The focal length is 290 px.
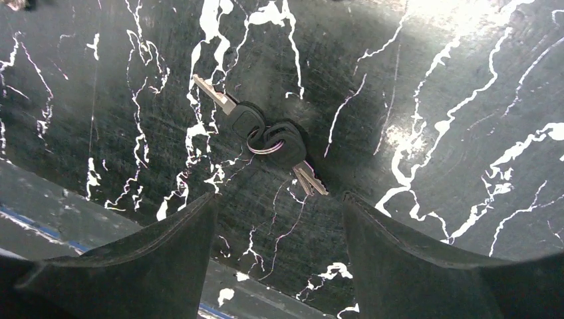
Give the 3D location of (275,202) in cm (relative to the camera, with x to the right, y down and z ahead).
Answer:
(-0.5, 2.8, 20.4)

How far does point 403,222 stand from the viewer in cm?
18.9

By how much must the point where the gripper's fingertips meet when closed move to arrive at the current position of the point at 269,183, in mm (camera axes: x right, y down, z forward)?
(-1, -3, 49)

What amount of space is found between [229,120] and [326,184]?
0.075m

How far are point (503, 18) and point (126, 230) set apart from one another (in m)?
0.297

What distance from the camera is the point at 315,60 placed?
0.157 meters

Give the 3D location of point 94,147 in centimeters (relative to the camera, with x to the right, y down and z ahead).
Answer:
(-14.2, -1.1, 21.7)

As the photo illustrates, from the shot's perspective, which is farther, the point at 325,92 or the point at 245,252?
the point at 245,252

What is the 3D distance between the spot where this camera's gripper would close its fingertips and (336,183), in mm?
57

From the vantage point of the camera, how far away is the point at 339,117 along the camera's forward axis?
16.8cm

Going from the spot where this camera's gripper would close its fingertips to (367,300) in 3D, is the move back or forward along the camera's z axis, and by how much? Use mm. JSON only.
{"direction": "back", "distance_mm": 43}

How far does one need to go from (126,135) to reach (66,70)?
0.183ft

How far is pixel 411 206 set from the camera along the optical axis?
18.3 centimetres

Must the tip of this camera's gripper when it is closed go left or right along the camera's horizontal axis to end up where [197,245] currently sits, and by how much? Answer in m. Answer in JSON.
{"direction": "left", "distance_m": 0.026}

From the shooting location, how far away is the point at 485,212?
0.175 metres

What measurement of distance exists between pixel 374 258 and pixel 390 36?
0.110m

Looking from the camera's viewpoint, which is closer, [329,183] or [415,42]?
[415,42]

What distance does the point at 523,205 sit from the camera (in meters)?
0.168

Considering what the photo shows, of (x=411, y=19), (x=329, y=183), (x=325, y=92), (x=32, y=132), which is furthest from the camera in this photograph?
(x=32, y=132)

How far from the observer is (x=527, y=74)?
5.48 inches

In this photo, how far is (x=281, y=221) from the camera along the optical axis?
210mm

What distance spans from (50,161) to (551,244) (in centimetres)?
36.3

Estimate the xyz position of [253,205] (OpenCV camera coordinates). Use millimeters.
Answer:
(-21, 31, 209)

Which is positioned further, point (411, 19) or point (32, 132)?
point (32, 132)

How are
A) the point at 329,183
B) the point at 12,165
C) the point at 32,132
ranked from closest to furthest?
the point at 329,183 < the point at 32,132 < the point at 12,165

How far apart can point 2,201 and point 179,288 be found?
0.949 feet

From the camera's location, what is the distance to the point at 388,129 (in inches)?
6.50
